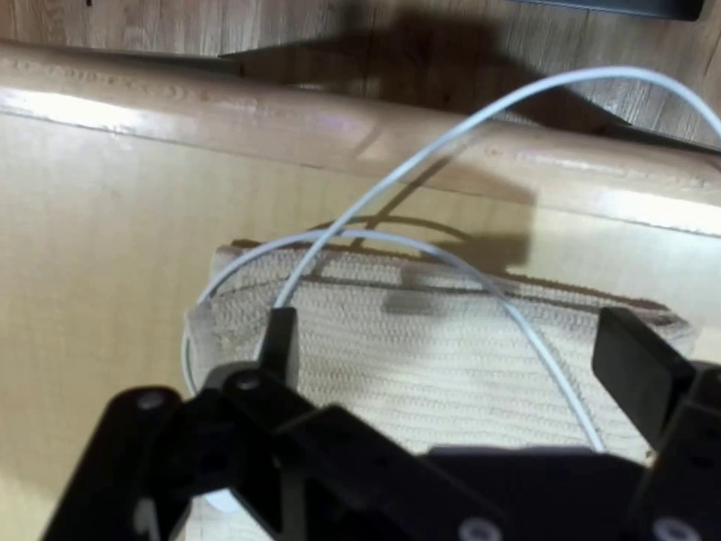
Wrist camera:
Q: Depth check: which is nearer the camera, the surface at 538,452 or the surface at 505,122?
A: It's the surface at 538,452.
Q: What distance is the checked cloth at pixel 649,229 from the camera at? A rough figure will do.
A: I can't see the checked cloth here.
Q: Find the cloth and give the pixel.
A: 402,376
